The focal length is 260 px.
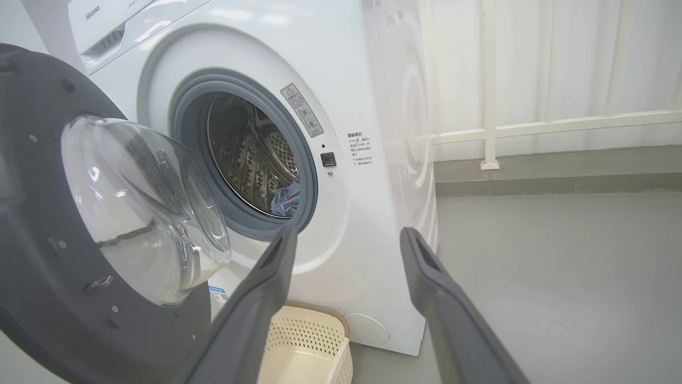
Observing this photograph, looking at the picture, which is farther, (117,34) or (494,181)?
(494,181)

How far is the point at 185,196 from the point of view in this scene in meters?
0.395

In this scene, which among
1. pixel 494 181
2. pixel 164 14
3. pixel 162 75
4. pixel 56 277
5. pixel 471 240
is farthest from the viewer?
pixel 494 181

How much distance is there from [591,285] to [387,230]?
2.036 feet

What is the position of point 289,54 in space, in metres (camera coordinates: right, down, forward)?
(-0.067, -0.209, 0.340)

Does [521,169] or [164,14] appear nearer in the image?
[164,14]

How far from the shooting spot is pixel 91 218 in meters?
0.250

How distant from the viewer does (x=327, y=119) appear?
15.01 inches

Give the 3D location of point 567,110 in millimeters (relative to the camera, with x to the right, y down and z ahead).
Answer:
(938, -423, 1033)

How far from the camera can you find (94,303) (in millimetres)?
222

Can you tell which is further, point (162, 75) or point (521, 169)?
point (521, 169)

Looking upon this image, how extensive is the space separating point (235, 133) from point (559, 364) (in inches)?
39.68

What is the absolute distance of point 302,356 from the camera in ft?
2.157

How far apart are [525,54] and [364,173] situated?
1.101m

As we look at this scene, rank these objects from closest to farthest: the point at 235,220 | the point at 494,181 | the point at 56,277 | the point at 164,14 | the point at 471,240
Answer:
the point at 56,277
the point at 164,14
the point at 235,220
the point at 471,240
the point at 494,181

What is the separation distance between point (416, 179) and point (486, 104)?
0.830 m

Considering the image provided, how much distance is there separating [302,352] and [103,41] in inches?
31.17

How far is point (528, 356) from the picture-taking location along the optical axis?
524 mm

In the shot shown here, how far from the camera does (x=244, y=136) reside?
87.9 cm

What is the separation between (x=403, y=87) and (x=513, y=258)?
2.130ft

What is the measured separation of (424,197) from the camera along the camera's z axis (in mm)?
646

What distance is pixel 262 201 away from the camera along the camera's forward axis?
0.824 meters

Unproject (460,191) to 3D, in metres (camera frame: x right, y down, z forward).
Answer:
(0.550, -0.097, 1.184)
